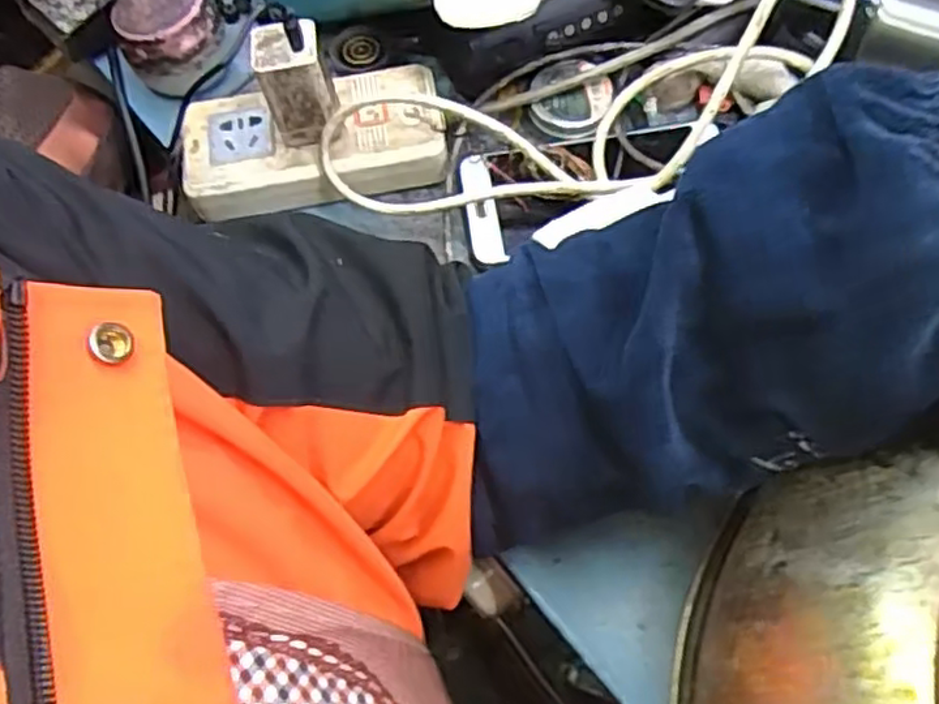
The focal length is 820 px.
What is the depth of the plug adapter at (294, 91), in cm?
43.7
